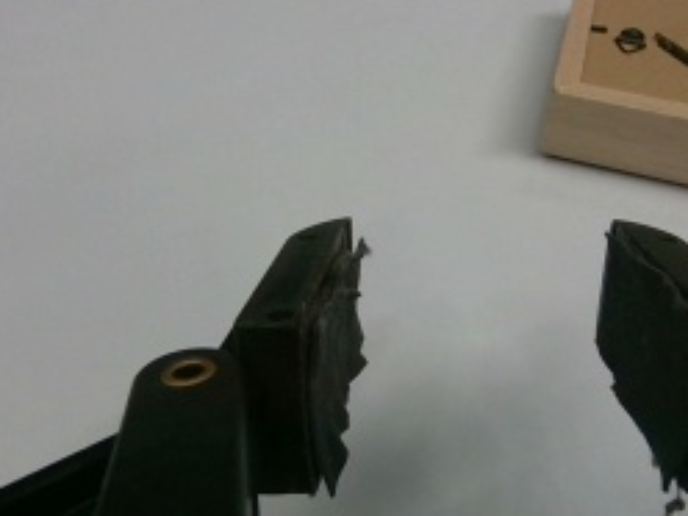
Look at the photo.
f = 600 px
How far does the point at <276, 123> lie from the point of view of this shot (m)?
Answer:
0.233 metres
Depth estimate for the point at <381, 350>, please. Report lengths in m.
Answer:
0.162 metres
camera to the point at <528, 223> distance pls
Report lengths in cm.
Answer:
19.2 centimetres
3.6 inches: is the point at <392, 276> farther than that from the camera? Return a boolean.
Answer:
true
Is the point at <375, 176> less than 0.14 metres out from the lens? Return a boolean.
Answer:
false
